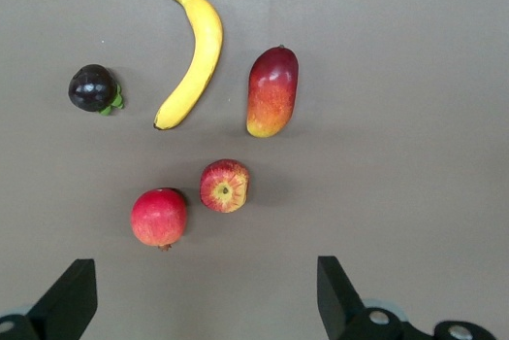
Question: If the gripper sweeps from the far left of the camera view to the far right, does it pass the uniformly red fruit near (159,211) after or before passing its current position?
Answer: before

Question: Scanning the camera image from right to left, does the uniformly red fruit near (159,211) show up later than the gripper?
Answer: yes

